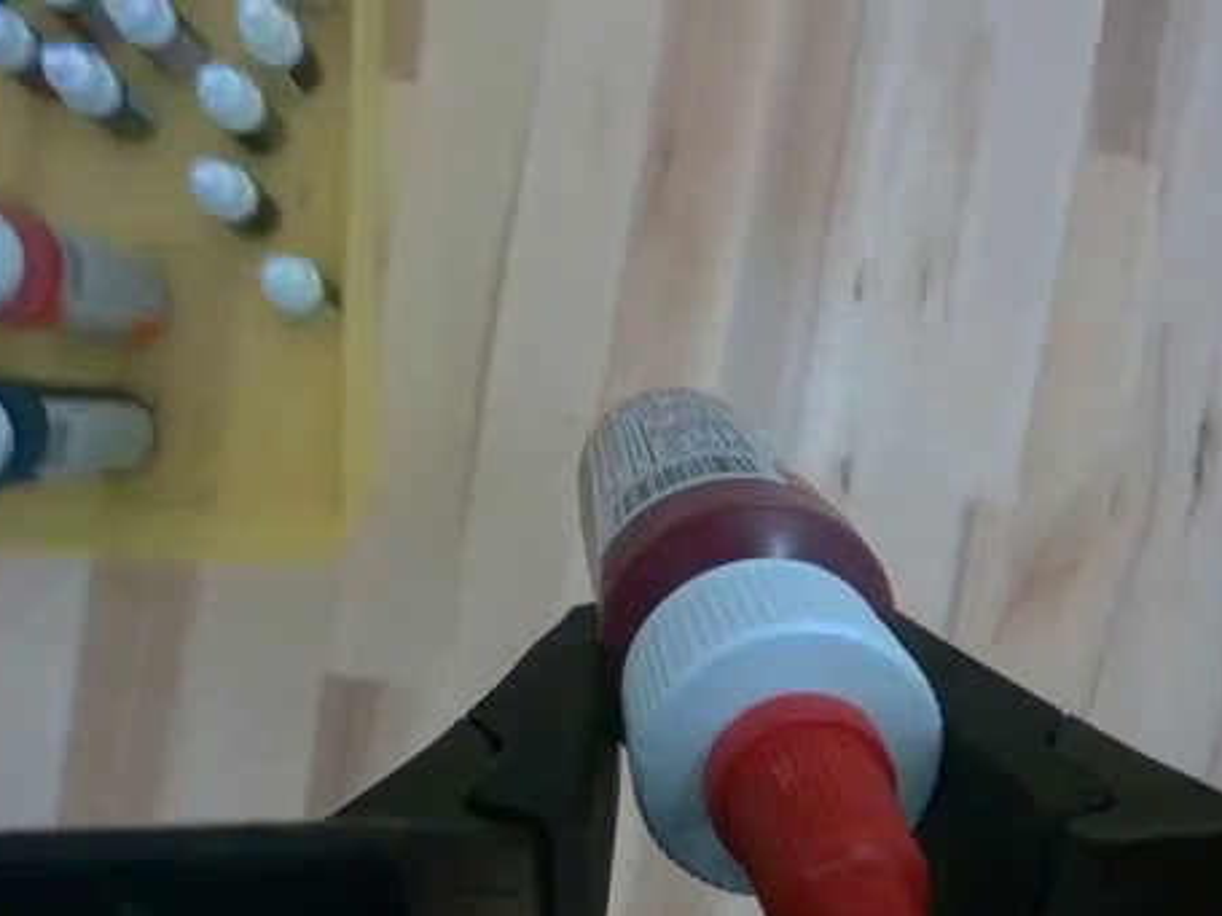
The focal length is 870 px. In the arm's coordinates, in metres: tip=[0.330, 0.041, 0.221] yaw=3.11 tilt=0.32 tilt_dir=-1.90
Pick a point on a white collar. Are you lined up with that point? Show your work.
White collar: at (713, 670)
Spot straight below the gripper: (733, 635)
Offset right in the picture ~ -0.007 m
Offset up in the picture ~ 0.003 m
Picture right, in the arm's axes = (cos(yaw), sin(yaw)) = (cos(3.11), sin(3.11)) = (-1.000, 0.032)
Picture up, in the arm's axes = (-sin(yaw), cos(yaw)) = (-0.032, -1.000)
Move = offset right * picture right + offset up * picture up = -0.007 * (-1.000, 0.032) + 0.003 * (-0.032, -1.000) = (0.007, -0.003) m
Goal = tip + move = (0.330, 0.041) + (0.007, -0.003) = (0.337, 0.038) m
Length of the move = sqrt(0.007**2 + (-0.003)**2) = 0.008 m
Lined up (within 0.02 m)? 0.008 < 0.02, so yes
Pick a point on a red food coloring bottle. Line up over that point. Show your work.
Red food coloring bottle: at (723, 549)
Spot straight below the gripper: (733, 635)
Offset right in the picture ~ -0.003 m
Offset up in the picture ~ 0.013 m
Picture right, in the arm's axes = (cos(yaw), sin(yaw)) = (cos(3.11), sin(3.11)) = (-1.000, 0.032)
Picture up, in the arm's axes = (-sin(yaw), cos(yaw)) = (-0.032, -1.000)
Move = offset right * picture right + offset up * picture up = -0.003 * (-1.000, 0.032) + 0.013 * (-0.032, -1.000) = (0.003, -0.013) m
Goal = tip + move = (0.330, 0.041) + (0.003, -0.013) = (0.333, 0.028) m
Length of the move = sqrt(0.003**2 + (-0.013)**2) = 0.013 m
Lined up already (within 0.02 m)? 0.013 < 0.02, so yes
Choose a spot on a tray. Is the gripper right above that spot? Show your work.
Tray: at (192, 517)
Spot straight below the gripper: (733, 635)
Offset right in the picture ~ -0.161 m
Offset up in the picture ~ -0.004 m
Picture right, in the arm's axes = (cos(yaw), sin(yaw)) = (cos(3.11), sin(3.11)) = (-1.000, 0.032)
Picture up, in the arm's axes = (-sin(yaw), cos(yaw)) = (-0.032, -1.000)
Move = offset right * picture right + offset up * picture up = -0.161 * (-1.000, 0.032) + (-0.004) * (-0.032, -1.000) = (0.161, -0.001) m
Goal = tip + move = (0.330, 0.041) + (0.161, -0.001) = (0.491, 0.040) m
Length of the move = sqrt(0.161**2 + (-0.001)**2) = 0.161 m
Lined up (within 0.02 m)? 0.161 >= 0.02, so no
